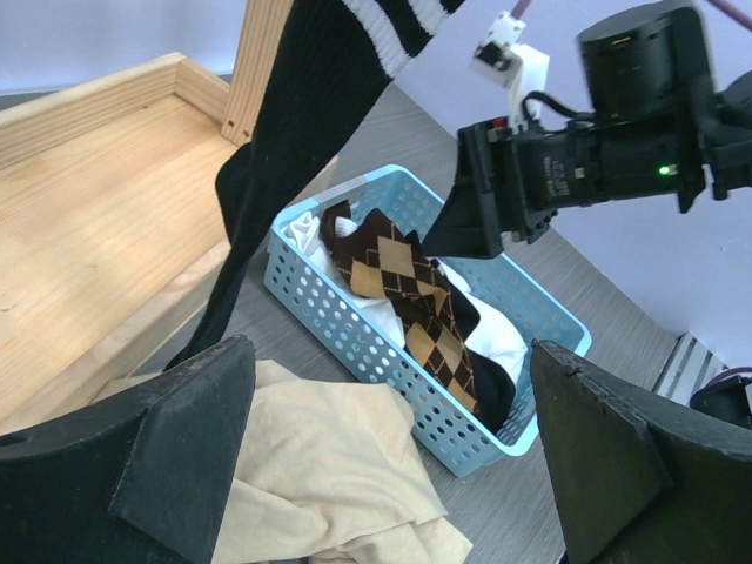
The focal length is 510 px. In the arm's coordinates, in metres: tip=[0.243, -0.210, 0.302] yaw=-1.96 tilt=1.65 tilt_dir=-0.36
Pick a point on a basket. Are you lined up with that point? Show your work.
Basket: at (467, 447)
Where the gripper would land if lowered vertically: below the image
Gap right in the image ≈ 0.164 m
Gap up in the image ≈ 0.112 m
Image right, in the arm's axes = (cos(yaw), sin(yaw)) = (cos(-1.96), sin(-1.96)) = (-0.379, -0.925)
Image up, in the arm's axes = (-sin(yaw), cos(yaw)) = (0.925, -0.379)
Move = gap right × image right + gap up × image up = 0.164 × (-0.379, -0.925) + 0.112 × (0.925, -0.379) = (0.041, -0.194) m
Target = tip + move = (0.243, -0.210) + (0.041, -0.194) = (0.284, -0.404) m
Length of the move = √(0.041² + (-0.194)²) = 0.198 m
Lined up (within 0.02 m)? 0.198 ≥ 0.02, so no
